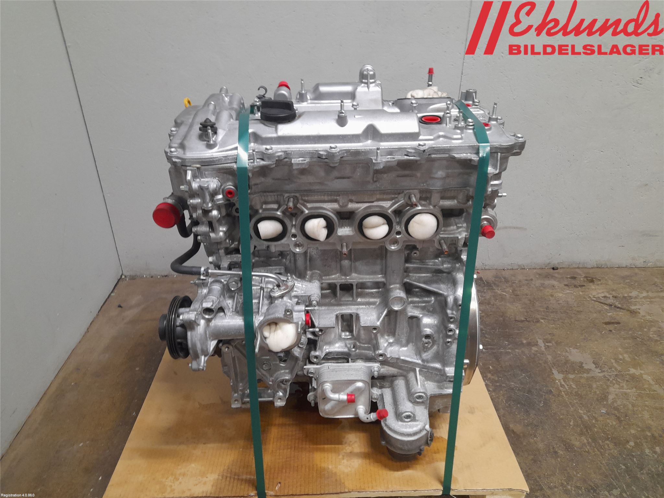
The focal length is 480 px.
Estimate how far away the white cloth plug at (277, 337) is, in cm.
83.0
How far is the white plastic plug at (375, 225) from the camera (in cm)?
79.5
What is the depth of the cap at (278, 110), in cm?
79.0
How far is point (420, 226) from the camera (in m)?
0.769
